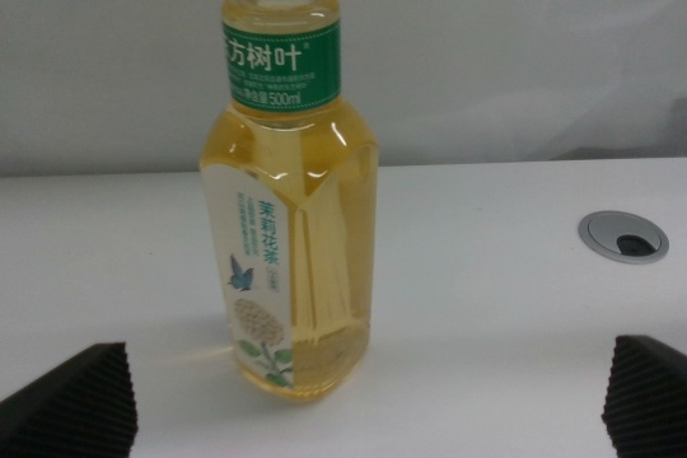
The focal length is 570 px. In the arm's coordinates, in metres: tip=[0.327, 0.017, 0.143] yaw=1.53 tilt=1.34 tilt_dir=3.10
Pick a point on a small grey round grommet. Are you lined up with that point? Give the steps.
Small grey round grommet: pixel (624, 238)
Spot straight below the gripper: below the image
Gap right in the image ≈ 0.175 m
Gap up in the image ≈ 0.232 m
Image right, in the arm's axes = (cos(yaw), sin(yaw)) = (cos(1.53), sin(1.53)) = (0.041, 0.999)
Image up, in the arm's axes = (-sin(yaw), cos(yaw)) = (-0.999, 0.041)
Move = gap right × image right + gap up × image up = 0.175 × (0.041, 0.999) + 0.232 × (-0.999, 0.041) = (-0.225, 0.184) m
Target = tip + move = (0.327, 0.017) + (-0.225, 0.184) = (0.102, 0.201) m
Length of the move = √((-0.225)² + 0.184²) = 0.291 m
Lined up (within 0.02 m)? 0.291 ≥ 0.02, so no
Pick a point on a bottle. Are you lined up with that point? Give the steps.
Bottle: pixel (290, 229)
Spot straight below the gripper: below the image
Gap right in the image ≈ -0.026 m
Gap up in the image ≈ 0.091 m
Image right, in the arm's axes = (cos(yaw), sin(yaw)) = (cos(1.53), sin(1.53)) = (0.041, 0.999)
Image up, in the arm's axes = (-sin(yaw), cos(yaw)) = (-0.999, 0.041)
Move = gap right × image right + gap up × image up = -0.026 × (0.041, 0.999) + 0.091 × (-0.999, 0.041) = (-0.092, -0.022) m
Target = tip + move = (0.327, 0.017) + (-0.092, -0.022) = (0.235, -0.005) m
Length of the move = √((-0.092)² + (-0.022)²) = 0.095 m
Lined up (within 0.02 m)? 0.095 ≥ 0.02, so no
